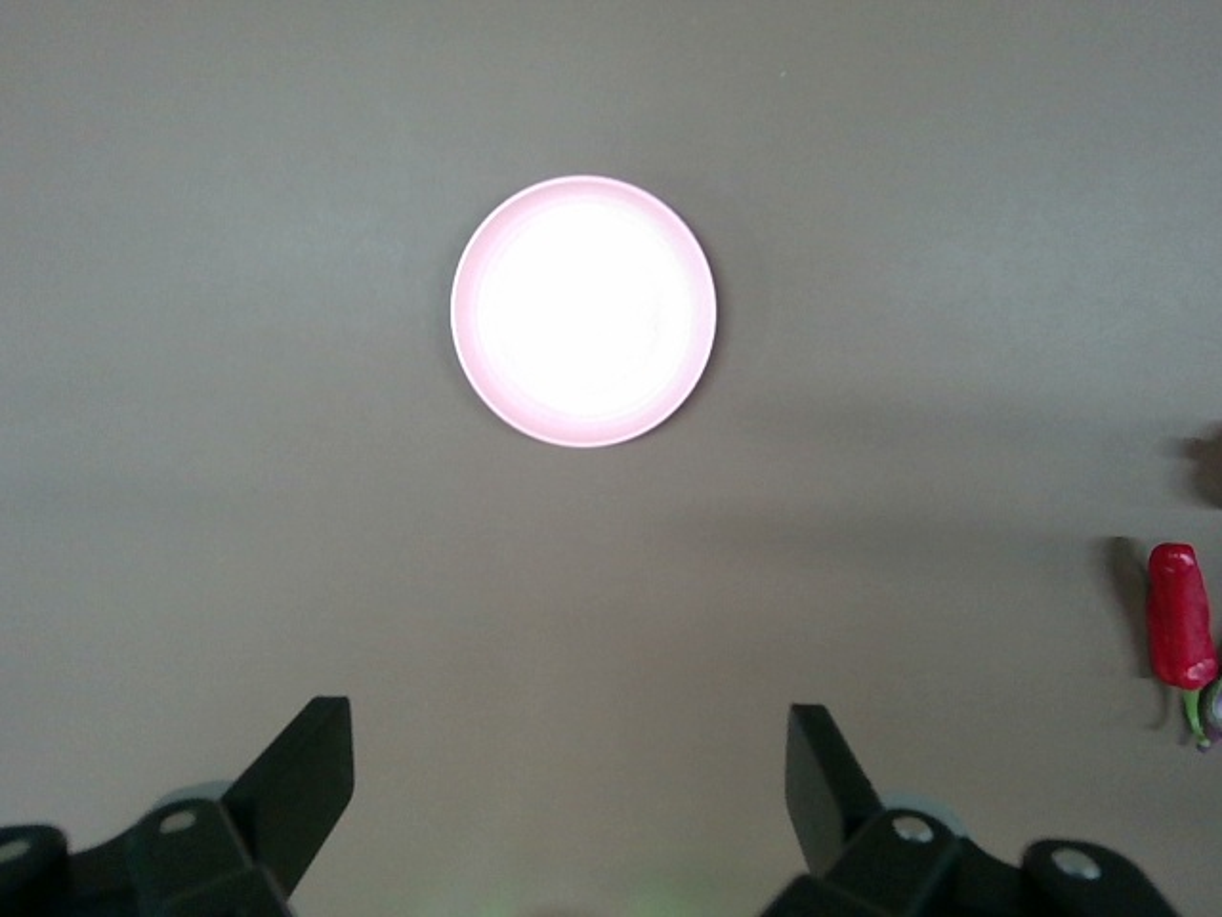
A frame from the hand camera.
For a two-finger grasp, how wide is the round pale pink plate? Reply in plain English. I'd estimate 19.7 centimetres.
